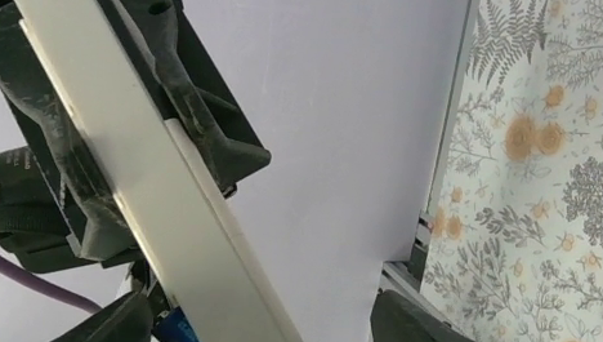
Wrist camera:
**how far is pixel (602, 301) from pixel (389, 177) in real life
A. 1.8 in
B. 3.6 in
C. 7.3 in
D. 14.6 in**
D

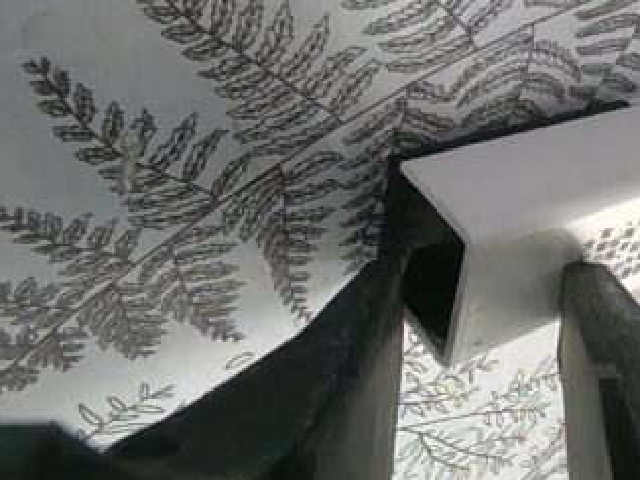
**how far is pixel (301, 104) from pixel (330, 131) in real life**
0.3 in

